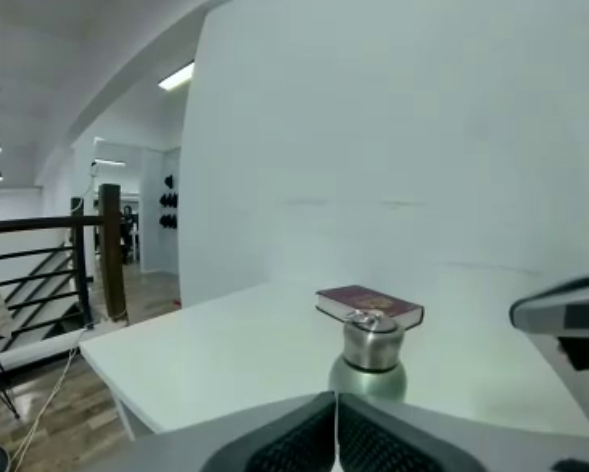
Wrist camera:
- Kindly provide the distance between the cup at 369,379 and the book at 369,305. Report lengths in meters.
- About 0.359 m
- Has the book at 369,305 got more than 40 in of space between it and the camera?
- Nope
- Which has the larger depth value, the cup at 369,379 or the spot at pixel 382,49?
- The spot at pixel 382,49
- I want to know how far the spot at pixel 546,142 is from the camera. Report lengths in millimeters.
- About 436 mm
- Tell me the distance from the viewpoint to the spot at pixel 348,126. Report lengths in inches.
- About 28.8 in
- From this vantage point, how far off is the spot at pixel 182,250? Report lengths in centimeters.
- About 116.4 cm
